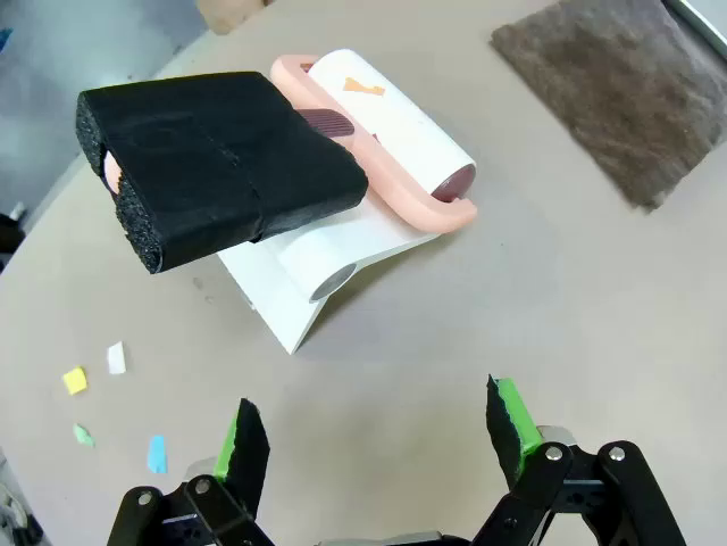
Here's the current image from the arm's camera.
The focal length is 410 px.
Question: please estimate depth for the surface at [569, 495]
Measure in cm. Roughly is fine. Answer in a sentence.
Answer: That's 9cm.

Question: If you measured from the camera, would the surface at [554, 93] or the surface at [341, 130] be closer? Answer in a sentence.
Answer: The surface at [341, 130] sits closer.

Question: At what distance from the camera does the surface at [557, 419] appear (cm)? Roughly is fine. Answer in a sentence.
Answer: The depth is 22cm.

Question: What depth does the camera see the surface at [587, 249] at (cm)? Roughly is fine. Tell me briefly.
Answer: Depth: 23cm.

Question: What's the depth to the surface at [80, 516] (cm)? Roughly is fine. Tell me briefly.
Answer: 25cm or so.

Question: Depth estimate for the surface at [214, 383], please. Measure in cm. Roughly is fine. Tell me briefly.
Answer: 25cm, roughly.

